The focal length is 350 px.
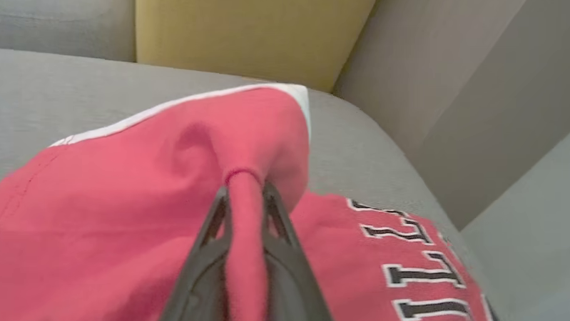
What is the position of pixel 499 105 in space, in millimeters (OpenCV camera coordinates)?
(242, -62, 428)

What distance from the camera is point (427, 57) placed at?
0.429 metres

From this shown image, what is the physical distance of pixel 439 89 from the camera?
0.417 meters

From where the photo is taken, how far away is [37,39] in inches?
16.60

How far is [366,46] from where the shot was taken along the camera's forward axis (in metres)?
0.514

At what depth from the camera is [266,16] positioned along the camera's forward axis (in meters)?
0.444

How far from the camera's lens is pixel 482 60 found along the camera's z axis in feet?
1.230

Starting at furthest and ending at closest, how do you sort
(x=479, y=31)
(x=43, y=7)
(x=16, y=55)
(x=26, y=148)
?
(x=43, y=7), (x=479, y=31), (x=16, y=55), (x=26, y=148)

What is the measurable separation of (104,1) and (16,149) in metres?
0.380

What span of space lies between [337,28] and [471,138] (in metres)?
0.222

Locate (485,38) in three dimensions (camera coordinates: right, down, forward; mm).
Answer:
(196, -120, 370)

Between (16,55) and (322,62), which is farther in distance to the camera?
(322,62)

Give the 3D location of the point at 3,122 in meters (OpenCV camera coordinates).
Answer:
(-0.203, -0.028, 0.229)

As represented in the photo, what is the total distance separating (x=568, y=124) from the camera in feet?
1.624

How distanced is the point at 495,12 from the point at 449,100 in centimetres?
9.3

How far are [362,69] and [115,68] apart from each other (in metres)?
0.337

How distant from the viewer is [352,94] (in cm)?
54.3

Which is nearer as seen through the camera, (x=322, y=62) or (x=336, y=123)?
(x=336, y=123)

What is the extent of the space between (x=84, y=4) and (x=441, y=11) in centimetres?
46.3

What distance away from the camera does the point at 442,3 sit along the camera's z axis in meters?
0.408

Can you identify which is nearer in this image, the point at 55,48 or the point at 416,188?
the point at 416,188

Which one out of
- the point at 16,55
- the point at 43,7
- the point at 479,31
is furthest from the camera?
the point at 43,7

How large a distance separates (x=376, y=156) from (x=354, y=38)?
21.2cm
